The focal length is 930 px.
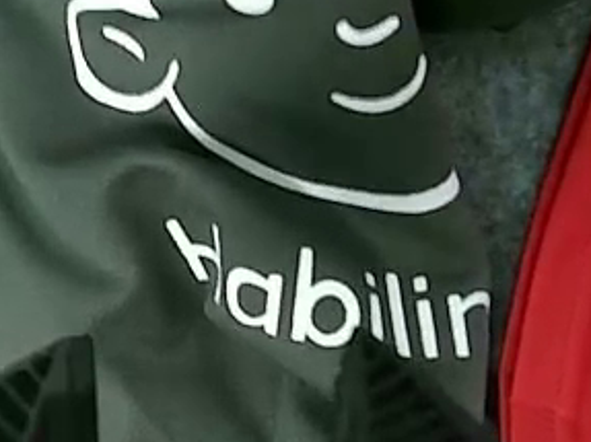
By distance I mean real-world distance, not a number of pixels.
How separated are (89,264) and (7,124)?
0.113 ft

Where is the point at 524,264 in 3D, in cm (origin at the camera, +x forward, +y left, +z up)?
(22.5, -5.1, -1.0)

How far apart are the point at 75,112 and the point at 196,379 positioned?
65 mm

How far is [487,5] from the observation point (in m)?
0.20

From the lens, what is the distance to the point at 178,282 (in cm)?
20.0

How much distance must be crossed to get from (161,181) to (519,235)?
8.7cm

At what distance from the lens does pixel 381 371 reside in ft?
0.41

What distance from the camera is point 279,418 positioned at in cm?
20.4

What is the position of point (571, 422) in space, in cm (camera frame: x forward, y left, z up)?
(22.8, -6.1, -4.5)

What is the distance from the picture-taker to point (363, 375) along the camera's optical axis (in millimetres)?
124

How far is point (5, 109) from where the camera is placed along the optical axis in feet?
0.62

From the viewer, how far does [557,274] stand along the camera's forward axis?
222 mm

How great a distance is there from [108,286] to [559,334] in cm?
10.2

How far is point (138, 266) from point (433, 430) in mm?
95

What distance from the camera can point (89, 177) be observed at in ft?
0.62

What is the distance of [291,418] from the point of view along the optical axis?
20.0cm

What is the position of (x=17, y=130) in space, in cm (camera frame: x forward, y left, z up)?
(19.0, 5.8, 1.9)
